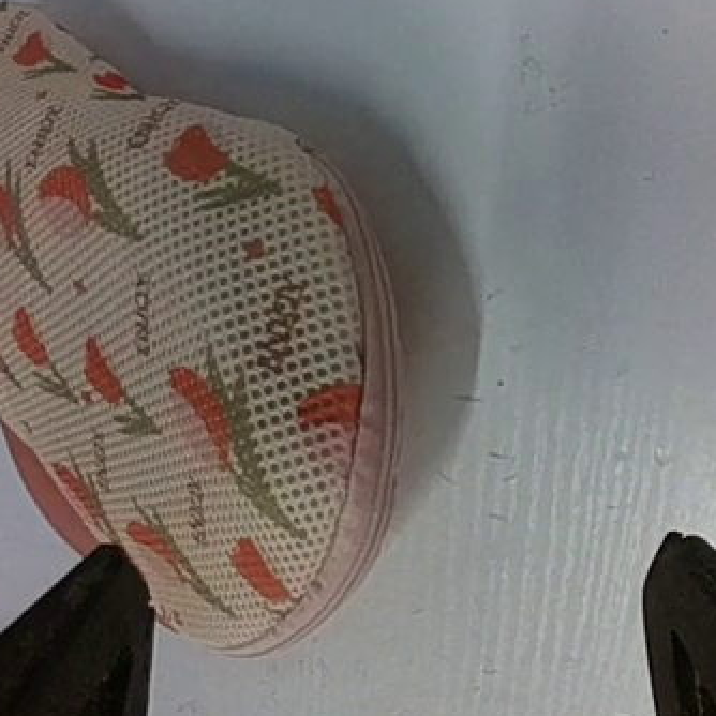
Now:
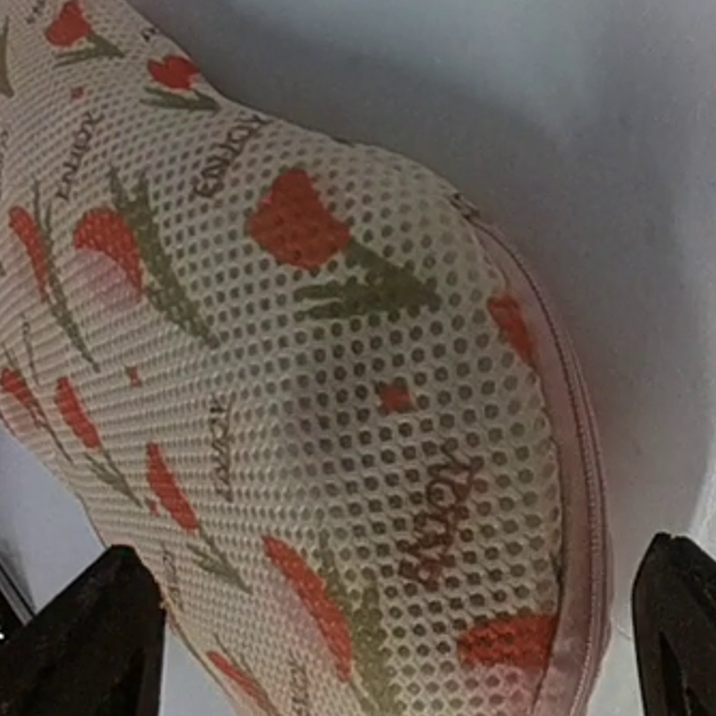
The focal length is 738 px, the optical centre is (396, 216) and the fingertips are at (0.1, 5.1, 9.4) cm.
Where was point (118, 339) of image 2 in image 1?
[70, 260]
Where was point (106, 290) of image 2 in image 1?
[62, 224]
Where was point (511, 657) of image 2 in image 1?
[332, 416]
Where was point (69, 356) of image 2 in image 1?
[28, 288]
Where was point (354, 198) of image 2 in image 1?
[233, 138]
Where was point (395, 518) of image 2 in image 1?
[254, 326]
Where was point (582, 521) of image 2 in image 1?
[374, 322]
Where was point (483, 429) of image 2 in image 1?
[308, 262]
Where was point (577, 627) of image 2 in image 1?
[376, 398]
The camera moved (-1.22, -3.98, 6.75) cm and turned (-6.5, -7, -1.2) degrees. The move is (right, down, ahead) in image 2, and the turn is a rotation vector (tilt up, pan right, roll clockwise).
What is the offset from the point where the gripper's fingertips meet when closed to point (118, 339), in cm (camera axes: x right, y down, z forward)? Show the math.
In image 1: (70, 260)
Lens distortion: significant, but it mostly cancels in the depth
Corrected for the turn = (70, 260) rotated by (6.5, 7, 1.2) degrees = (173, 170)
Disparity in y = 170 - 339 = -169 px
Pixels from centre = 170 - 216 = -46 px
Depth = (focal length * move down - pixels from centre * move ahead) / disparity = (738 * (-3.98) - (-46) * 6.75) / (-169) = (-2937.24 - (-310.5)) / (-169) = -2626.74 / (-169) = 15.5 cm
Right of the camera: about -6.2 cm
Down from the camera: about 2.8 cm
Offset = (right, down, depth) - fingertips = (-6.2, 2.8, 15.5) - (0.1, 5.1, 9.4) = (-6.3, -2.3, 6.1) cm
Between the fingers? no
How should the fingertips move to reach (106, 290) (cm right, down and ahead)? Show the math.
In image 1: (62, 224)
Lens distortion: significant, but it mostly cancels in the depth
Corrected for the turn = (62, 224) rotated by (6.5, 7, 1.2) degrees = (165, 136)
Disparity in y = 136 - 290 = -154 px
Pixels from centre = 136 - 216 = -80 px
Depth = (focal length * move down - pixels from centre * move ahead) / disparity = (738 * (-3.98) - (-80) * 6.75) / (-154) = (-2937.24 - (-540)) / (-154) = -2397.24 / (-154) = 15.6 cm
Right of the camera: about -6.5 cm
Down from the camera: about 1.7 cm
Offset = (right, down, depth) - fingertips = (-6.5, 1.7, 15.6) - (0.1, 5.1, 9.4) = (-6.6, -3.4, 6.2) cm
Between the fingers? no
